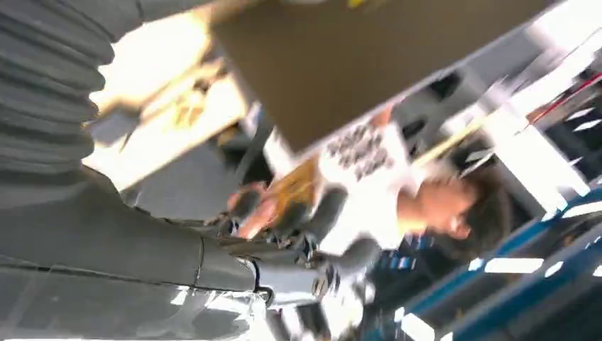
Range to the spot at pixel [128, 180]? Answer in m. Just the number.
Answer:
0.570
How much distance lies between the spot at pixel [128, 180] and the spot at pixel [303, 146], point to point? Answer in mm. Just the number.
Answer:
471
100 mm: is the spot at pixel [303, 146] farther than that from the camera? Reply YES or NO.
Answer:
YES
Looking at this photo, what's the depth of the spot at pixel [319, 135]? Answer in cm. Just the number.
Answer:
23.4
